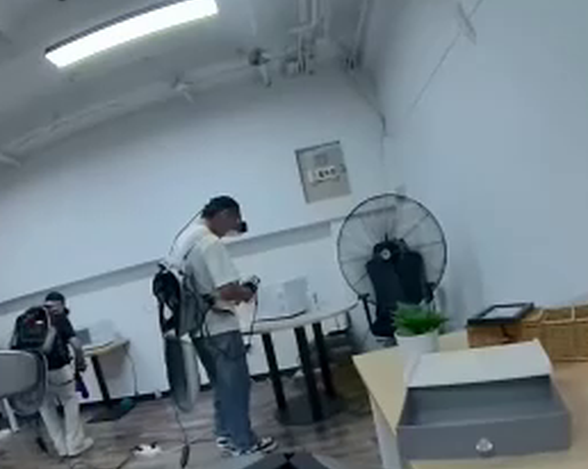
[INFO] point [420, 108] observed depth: 2.43 m
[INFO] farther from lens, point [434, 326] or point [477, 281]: Point [477, 281]
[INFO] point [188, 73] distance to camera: 3.16 m
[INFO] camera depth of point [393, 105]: 2.98 m
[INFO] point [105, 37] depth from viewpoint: 1.96 m
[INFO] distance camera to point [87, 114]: 3.22 m
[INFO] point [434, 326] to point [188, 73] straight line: 3.26 m
